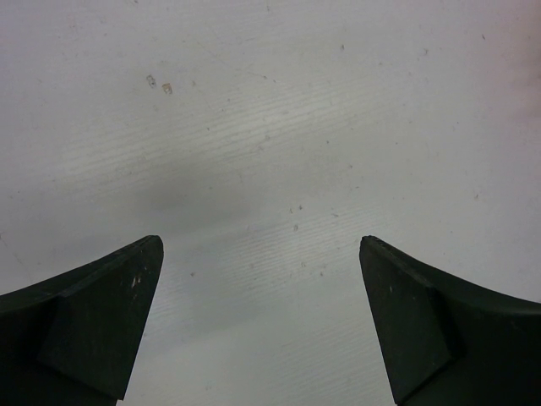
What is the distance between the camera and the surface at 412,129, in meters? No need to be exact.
about 0.27 meters
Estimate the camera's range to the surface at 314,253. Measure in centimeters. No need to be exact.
about 26 centimeters
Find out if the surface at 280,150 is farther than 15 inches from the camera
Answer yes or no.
no
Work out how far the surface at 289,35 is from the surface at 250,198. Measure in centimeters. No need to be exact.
about 12 centimeters
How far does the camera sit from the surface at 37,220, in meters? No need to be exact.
about 0.21 meters
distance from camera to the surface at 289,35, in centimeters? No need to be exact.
about 24 centimeters
